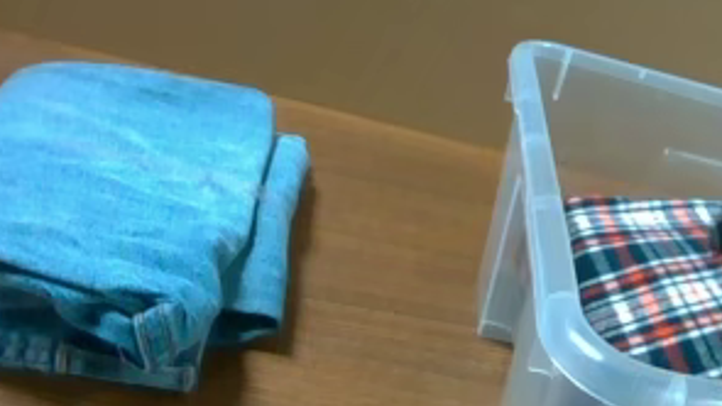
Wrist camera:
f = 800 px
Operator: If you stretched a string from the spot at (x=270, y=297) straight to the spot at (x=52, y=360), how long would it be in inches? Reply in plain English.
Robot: The estimated distance from the spot at (x=52, y=360) to the spot at (x=270, y=297) is 3.7 inches.
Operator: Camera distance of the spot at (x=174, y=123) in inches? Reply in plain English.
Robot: The distance from the camera to the spot at (x=174, y=123) is 18.1 inches.
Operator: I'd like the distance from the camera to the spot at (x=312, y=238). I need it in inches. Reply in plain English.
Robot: Looking through the camera, the spot at (x=312, y=238) is about 18.4 inches away.
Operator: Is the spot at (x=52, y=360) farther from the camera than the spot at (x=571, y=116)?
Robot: no
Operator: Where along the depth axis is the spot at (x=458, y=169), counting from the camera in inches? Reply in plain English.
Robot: The range from the camera to the spot at (x=458, y=169) is 22.9 inches.
